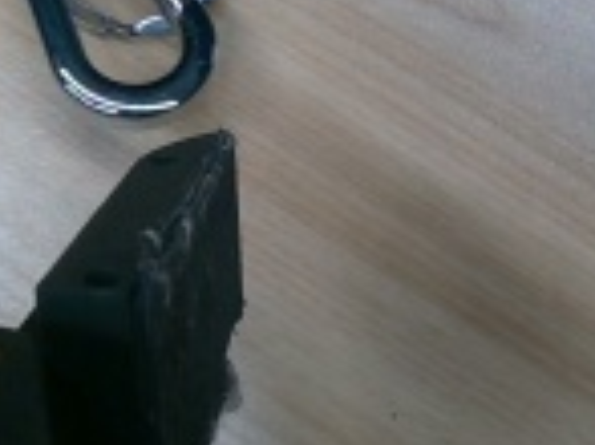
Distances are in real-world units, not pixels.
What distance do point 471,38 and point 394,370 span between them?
2.03 inches

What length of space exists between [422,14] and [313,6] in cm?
1.7

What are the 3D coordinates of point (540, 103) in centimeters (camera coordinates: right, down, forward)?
(3.7, -1.8, 13.0)

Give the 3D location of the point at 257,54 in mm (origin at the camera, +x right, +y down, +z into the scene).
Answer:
(-6, -26, 134)

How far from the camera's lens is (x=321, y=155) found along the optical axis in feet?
0.437

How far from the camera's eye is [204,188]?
8.7cm

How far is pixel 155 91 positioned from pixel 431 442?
6.5 cm

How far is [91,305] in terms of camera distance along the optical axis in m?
0.070

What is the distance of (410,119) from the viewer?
0.434ft

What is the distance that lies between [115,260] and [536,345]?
78mm

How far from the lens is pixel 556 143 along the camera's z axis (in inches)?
5.13

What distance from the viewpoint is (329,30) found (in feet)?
0.437

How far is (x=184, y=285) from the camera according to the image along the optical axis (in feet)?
0.260

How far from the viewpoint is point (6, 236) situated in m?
0.137

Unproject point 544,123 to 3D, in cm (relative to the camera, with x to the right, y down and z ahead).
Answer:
(3.8, -1.5, 13.0)

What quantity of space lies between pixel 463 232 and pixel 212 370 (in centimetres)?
5.7

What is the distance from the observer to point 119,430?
0.239 ft

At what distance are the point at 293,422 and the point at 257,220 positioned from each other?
0.101 ft
